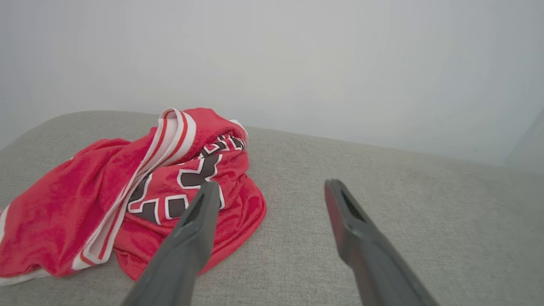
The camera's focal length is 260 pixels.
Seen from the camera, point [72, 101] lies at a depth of 0.56 m.
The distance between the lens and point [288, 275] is 0.22 m.
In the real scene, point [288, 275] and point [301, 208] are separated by 0.09 m, point to point.
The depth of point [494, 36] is 0.55 m.
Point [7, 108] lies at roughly 0.56 m from the camera.
